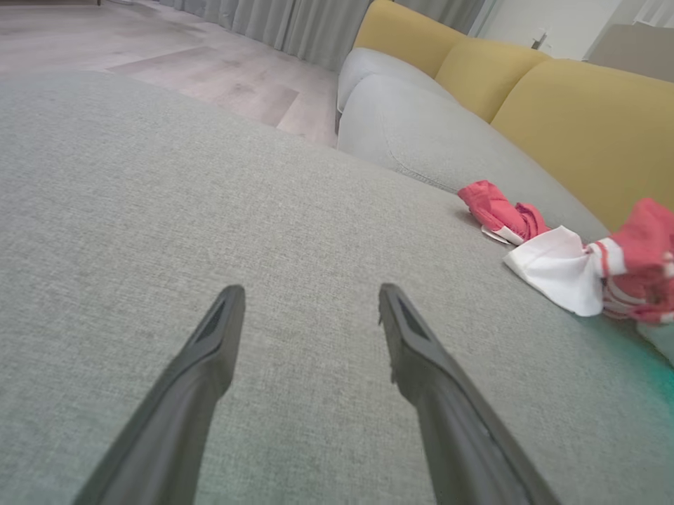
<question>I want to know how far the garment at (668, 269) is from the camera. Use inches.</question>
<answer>10 in</answer>
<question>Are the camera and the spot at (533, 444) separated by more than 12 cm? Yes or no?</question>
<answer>yes</answer>
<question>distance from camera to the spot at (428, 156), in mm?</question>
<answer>657 mm</answer>
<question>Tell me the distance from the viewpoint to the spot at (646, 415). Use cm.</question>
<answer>22 cm</answer>
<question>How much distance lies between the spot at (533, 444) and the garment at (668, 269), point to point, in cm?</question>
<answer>17 cm</answer>
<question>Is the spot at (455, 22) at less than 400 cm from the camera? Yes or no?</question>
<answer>yes</answer>
